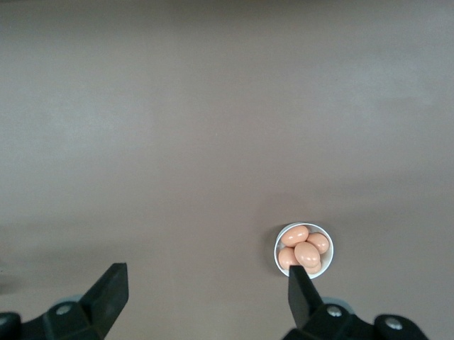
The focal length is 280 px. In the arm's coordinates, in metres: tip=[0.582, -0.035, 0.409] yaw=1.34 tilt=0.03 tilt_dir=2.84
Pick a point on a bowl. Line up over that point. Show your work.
Bowl: at (277, 248)
Where the gripper would land: (221, 183)
Gap right in the image: about 0.116 m
Gap up in the image: about -0.138 m
Image right, in the arm's axes = (cos(yaw), sin(yaw)) = (cos(1.34), sin(1.34)) = (0.229, 0.973)
Image up, in the arm's axes = (-sin(yaw), cos(yaw)) = (-0.973, 0.229)
Move = gap right * image right + gap up * image up = 0.116 * (0.229, 0.973) + (-0.138) * (-0.973, 0.229) = (0.161, 0.081) m
Target = tip + move = (0.582, -0.035) + (0.161, 0.081) = (0.743, 0.046) m
Distance to move = sqrt(0.161^2 + 0.081^2) = 0.180 m
Lined up to begin with (within 0.02 m)? 0.180 >= 0.02, so no
